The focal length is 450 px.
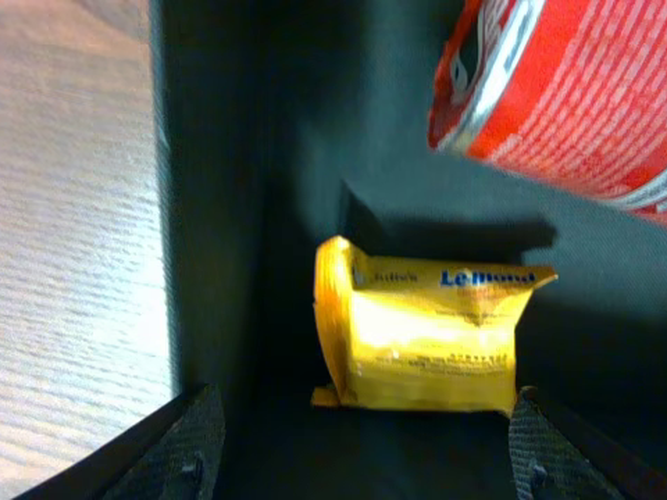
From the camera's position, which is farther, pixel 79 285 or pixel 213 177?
pixel 79 285

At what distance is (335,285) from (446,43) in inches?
3.19

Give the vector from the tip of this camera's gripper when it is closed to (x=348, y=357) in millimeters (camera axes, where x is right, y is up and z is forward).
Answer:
(-1, -1, 49)

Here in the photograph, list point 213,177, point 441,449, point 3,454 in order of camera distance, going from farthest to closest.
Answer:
1. point 3,454
2. point 441,449
3. point 213,177

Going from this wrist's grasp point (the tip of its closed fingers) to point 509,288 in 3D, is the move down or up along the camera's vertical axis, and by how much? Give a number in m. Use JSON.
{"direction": "up", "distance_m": 0.022}

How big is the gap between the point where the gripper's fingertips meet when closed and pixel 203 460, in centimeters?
3.3

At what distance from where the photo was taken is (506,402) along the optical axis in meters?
0.141

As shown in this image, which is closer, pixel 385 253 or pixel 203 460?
pixel 203 460

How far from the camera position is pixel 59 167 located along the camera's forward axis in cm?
16.4

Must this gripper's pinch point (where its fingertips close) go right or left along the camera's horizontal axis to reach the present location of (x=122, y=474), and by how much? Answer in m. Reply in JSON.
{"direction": "left", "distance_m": 0.034}

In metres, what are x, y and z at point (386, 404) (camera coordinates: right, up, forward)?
(0.018, -0.050, 0.146)

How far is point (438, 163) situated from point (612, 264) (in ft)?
0.235

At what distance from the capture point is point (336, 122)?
148 millimetres

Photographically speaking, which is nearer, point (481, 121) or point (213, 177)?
point (481, 121)

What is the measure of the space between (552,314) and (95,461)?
0.148 meters

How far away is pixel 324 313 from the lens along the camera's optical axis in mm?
141

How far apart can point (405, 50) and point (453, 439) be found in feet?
0.409

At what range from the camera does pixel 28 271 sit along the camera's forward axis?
0.588ft

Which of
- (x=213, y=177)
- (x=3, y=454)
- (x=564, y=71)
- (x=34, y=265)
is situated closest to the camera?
(x=564, y=71)

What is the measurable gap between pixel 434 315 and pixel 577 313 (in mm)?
62

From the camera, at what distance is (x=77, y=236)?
6.78 inches

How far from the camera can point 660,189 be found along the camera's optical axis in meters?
0.087

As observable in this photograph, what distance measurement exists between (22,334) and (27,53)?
10.7 cm

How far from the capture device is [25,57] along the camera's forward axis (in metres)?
0.153

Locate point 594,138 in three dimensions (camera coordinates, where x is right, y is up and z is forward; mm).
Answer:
(49, 21, 81)

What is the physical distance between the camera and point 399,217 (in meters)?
0.155

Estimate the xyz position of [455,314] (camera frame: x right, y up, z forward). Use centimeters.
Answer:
(3.7, -2.0, 13.5)
